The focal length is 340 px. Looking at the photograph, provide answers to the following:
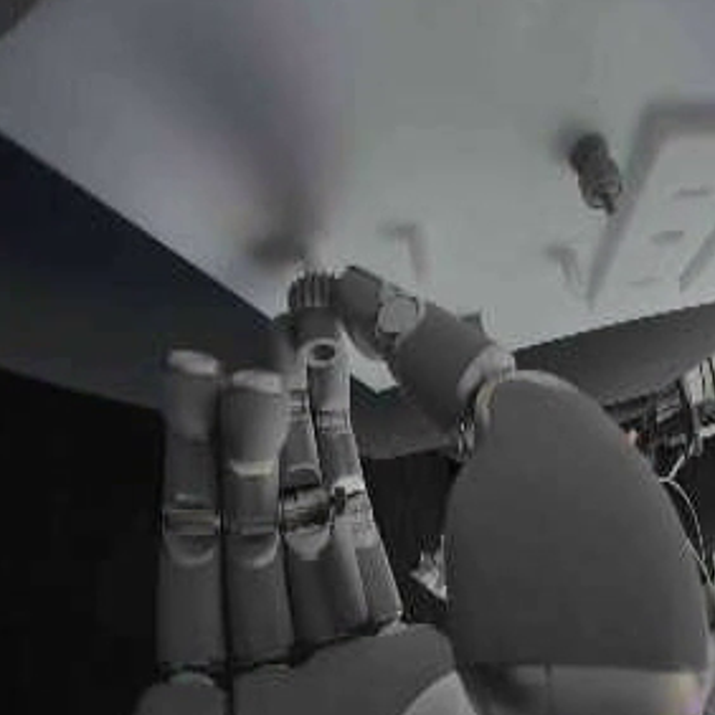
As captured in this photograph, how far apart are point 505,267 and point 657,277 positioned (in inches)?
4.03

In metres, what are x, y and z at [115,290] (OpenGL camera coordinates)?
(-0.105, 0.027, -0.130)

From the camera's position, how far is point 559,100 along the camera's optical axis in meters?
0.08

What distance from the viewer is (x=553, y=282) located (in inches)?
6.32

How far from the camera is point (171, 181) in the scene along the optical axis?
0.298ft

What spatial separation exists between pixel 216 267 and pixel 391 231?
0.220ft

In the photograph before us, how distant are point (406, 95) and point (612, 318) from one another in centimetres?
20.8

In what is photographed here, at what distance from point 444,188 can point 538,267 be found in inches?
2.79

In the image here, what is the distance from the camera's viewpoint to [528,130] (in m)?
0.09

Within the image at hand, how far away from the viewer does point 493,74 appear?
2.90 inches

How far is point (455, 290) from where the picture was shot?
0.535 feet

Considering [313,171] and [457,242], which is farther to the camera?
[457,242]

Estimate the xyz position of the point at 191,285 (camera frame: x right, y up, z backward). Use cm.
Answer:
(-7.1, 2.6, -14.0)

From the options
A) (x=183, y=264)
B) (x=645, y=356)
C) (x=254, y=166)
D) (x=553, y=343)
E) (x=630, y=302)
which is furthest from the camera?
(x=645, y=356)

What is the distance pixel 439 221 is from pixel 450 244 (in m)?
0.01

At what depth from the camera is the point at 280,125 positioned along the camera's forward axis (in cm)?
8.4

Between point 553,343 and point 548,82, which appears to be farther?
point 553,343

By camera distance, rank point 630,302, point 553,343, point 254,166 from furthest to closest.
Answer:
point 553,343 > point 630,302 > point 254,166

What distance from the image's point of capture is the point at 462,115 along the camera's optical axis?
0.09m

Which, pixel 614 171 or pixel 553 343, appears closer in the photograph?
pixel 614 171

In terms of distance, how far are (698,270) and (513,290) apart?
122 millimetres

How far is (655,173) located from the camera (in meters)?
0.09

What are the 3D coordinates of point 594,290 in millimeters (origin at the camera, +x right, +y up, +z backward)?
(131, 36, -163)
